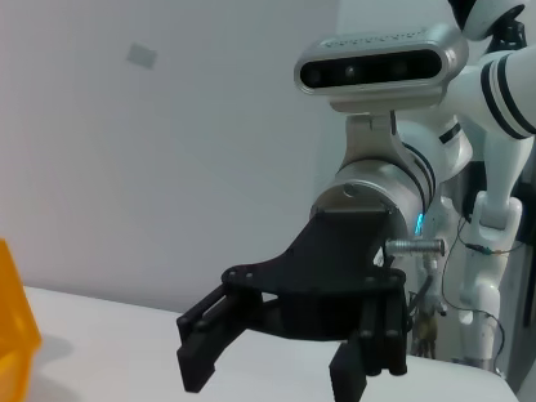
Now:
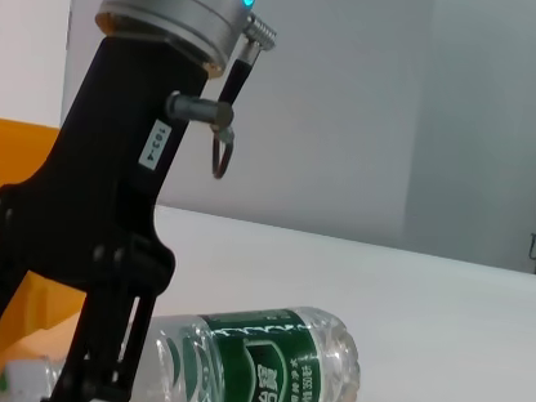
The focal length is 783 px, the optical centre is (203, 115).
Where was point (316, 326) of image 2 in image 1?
out of view
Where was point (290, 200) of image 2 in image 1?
[188, 283]
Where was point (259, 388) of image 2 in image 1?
out of view
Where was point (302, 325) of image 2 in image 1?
out of view
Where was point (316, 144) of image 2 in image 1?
[215, 225]
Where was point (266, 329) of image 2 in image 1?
out of view
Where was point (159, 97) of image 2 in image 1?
moved
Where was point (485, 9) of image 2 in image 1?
hidden
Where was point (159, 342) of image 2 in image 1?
out of view
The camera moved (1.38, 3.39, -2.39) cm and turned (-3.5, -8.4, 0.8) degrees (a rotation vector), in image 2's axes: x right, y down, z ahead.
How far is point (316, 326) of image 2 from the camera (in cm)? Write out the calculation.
Same point in image 1: out of view, so can't triangulate
Depth by eye ~ 40.7 cm
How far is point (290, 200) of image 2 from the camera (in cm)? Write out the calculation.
Same point in image 1: (188, 283)
Lens distortion: small
Without the rotation = (188, 283) rotated by (3.5, 8.4, -0.8) degrees = (305, 234)
Shift in y = 234 - 200 = 34 px
Pixels from centre = 234 - 115 = 119 px
Depth = (focal length * move down - pixels from centre * move ahead) / shift = (783 * 3.39 - 119 * (-2.39)) / 34 = (2654.37 - (-284.41)) / 34 = 2938.78 / 34 = 86.4 cm
